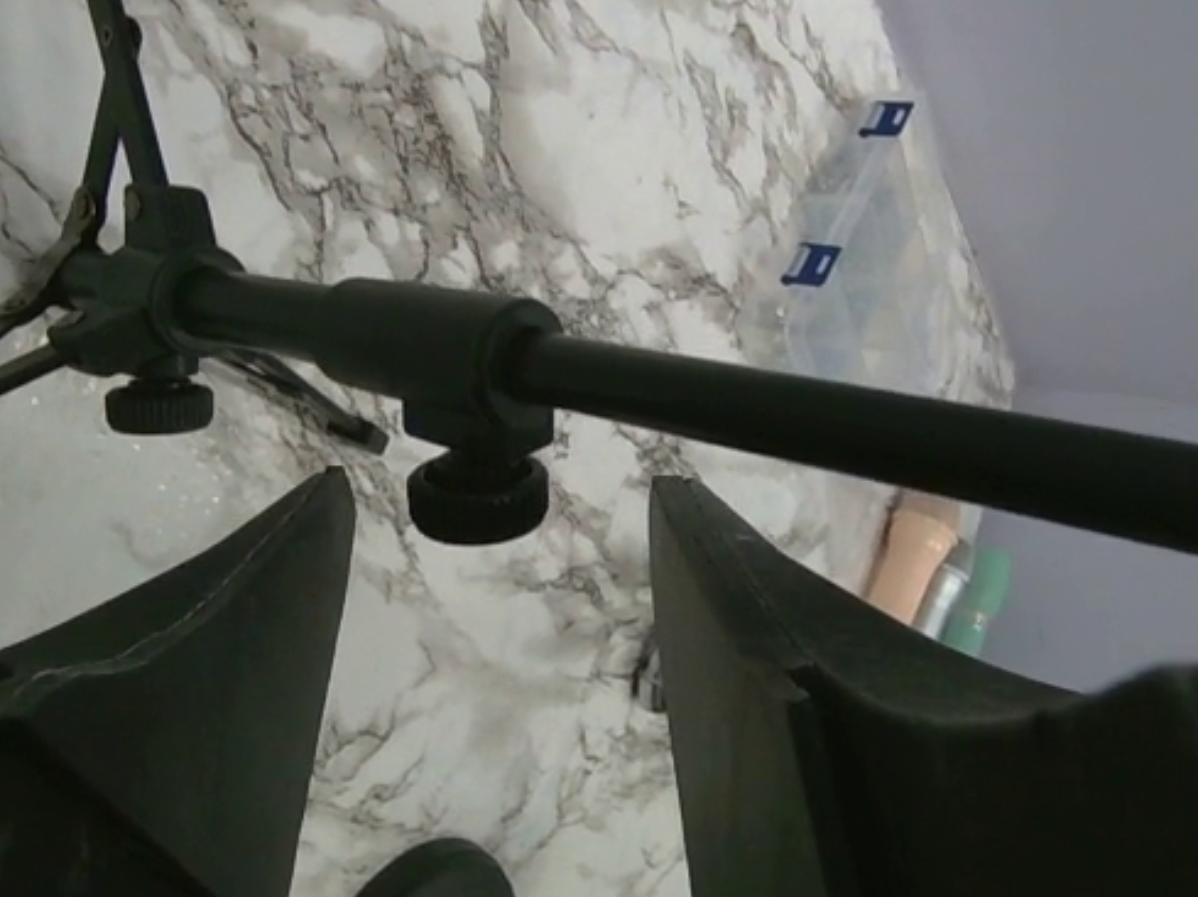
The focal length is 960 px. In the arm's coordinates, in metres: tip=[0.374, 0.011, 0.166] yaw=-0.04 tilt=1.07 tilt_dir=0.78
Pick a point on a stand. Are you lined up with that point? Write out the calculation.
Stand: pixel (478, 366)
Going straight down, the gripper lands at: (507, 500)
Error right in the image ≈ -0.012 m
Error up in the image ≈ 0.023 m
Image right, in the arm's axes = (cos(yaw), sin(yaw)) = (cos(-0.04), sin(-0.04)) = (0.999, -0.040)
Image up, in the arm's axes = (-sin(yaw), cos(yaw)) = (0.040, 0.999)
Move = error right × image right + error up × image up = -0.012 × (0.999, -0.040) + 0.023 × (0.040, 0.999) = (-0.011, 0.023) m
Target = tip + move = (0.374, 0.011) + (-0.011, 0.023) = (0.363, 0.034) m
Distance to move = √((-0.011)² + 0.023²) = 0.025 m
Lined up (within 0.02 m)? 0.025 ≥ 0.02, so no
